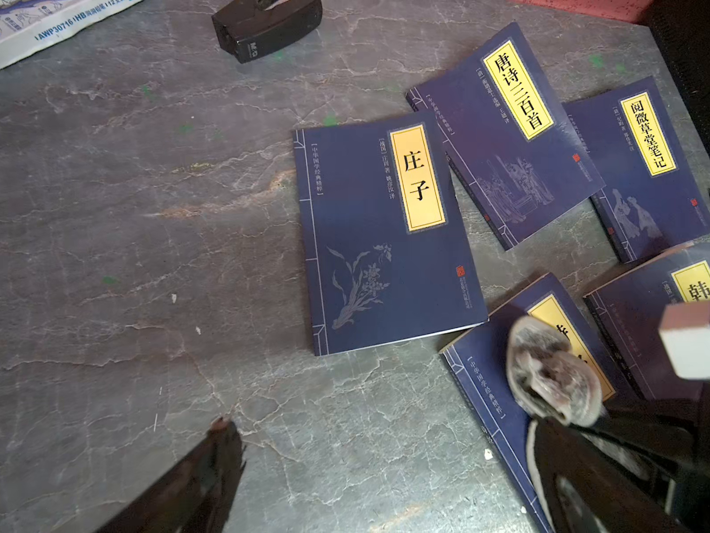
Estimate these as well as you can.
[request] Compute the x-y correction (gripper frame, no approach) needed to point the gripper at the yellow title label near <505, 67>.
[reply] Right by 0.123 m and up by 0.119 m.
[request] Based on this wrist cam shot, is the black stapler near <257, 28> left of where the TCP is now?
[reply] Yes.
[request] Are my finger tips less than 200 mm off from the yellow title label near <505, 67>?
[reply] No.
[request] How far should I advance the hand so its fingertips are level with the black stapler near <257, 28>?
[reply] About 0.273 m.
